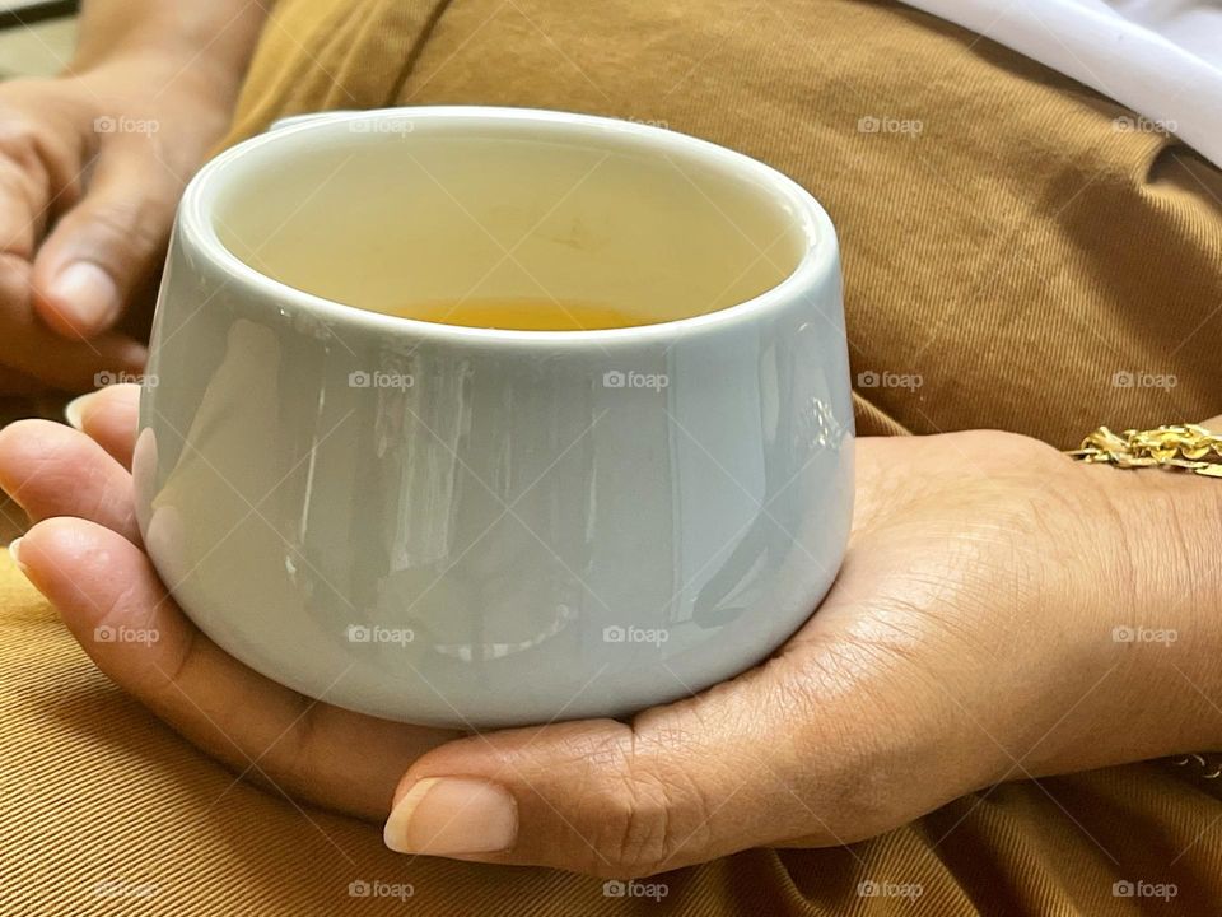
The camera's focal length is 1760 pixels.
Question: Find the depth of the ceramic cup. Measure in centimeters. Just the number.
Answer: 21.5

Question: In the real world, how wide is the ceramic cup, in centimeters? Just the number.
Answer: 9.3

